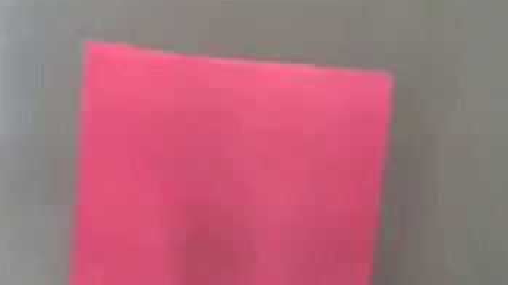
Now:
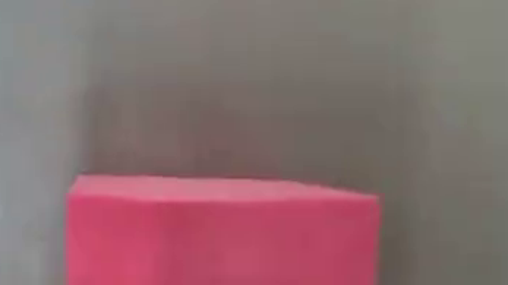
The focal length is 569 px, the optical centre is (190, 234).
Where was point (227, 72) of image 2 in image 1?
out of view
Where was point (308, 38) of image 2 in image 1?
out of view
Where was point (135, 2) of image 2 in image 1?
out of view
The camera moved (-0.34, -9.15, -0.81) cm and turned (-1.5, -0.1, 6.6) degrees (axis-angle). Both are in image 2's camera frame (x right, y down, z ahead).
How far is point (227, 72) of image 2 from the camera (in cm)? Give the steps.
Same point in image 1: out of view, so can't triangulate
Depth by eye ≈ 16.0 cm
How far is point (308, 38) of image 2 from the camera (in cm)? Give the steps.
Same point in image 1: out of view, so can't triangulate
Depth by eye ≈ 16.2 cm
